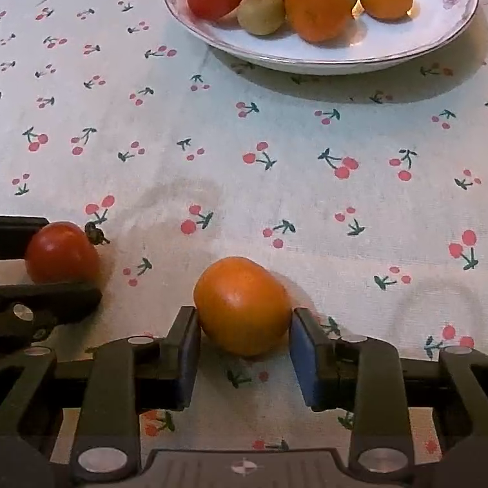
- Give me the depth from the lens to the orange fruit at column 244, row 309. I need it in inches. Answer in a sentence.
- The estimated depth of the orange fruit at column 244, row 309 from the camera is 5.3 in.
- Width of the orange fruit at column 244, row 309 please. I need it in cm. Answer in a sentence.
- A grasp on the orange fruit at column 244, row 309 requires a jaw opening of about 3.1 cm.
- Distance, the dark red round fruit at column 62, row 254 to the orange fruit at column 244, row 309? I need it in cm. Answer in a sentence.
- The actual distance between the dark red round fruit at column 62, row 254 and the orange fruit at column 244, row 309 is close to 7.8 cm.
